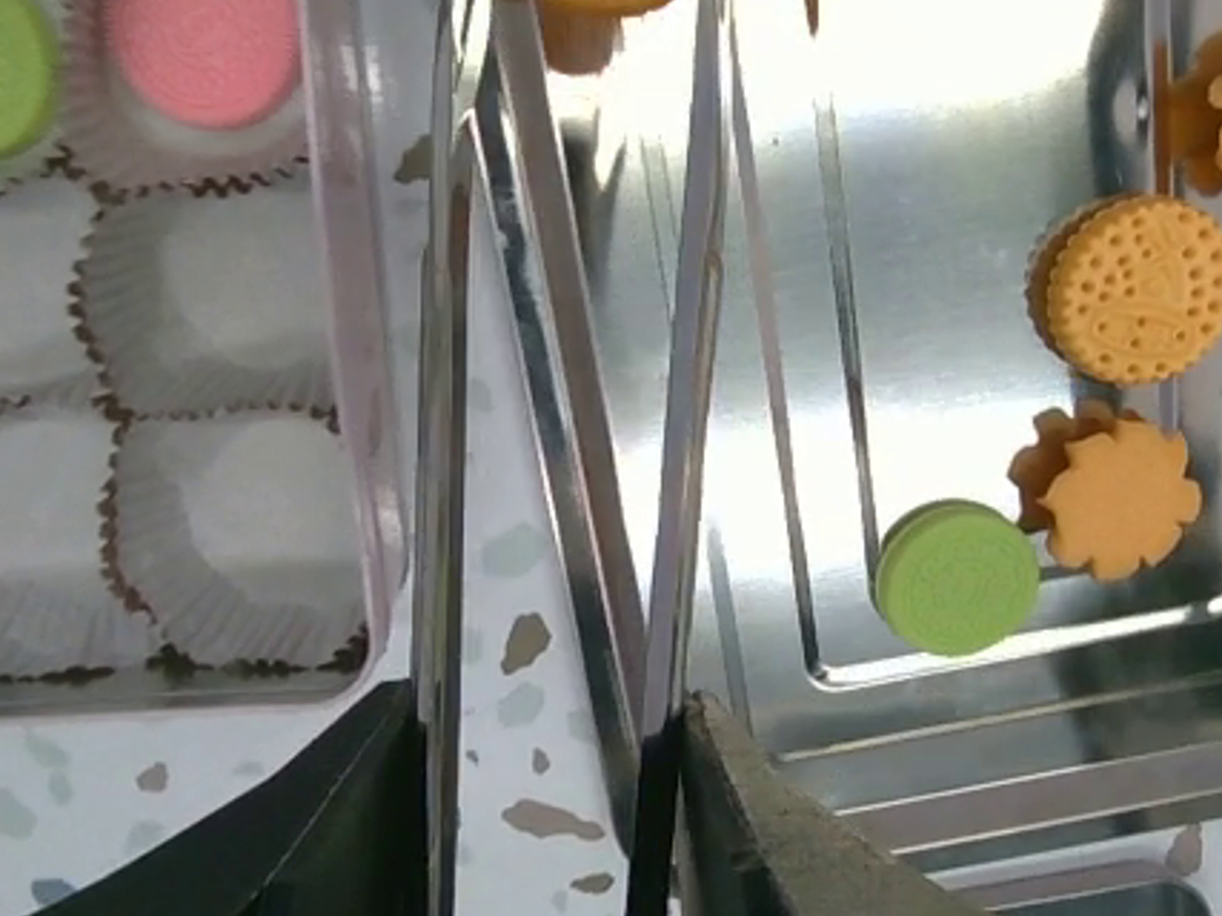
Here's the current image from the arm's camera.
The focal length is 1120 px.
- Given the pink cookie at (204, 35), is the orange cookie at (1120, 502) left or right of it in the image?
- right
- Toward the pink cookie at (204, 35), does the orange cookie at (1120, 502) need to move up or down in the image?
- up
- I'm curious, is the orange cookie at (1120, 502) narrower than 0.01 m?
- no
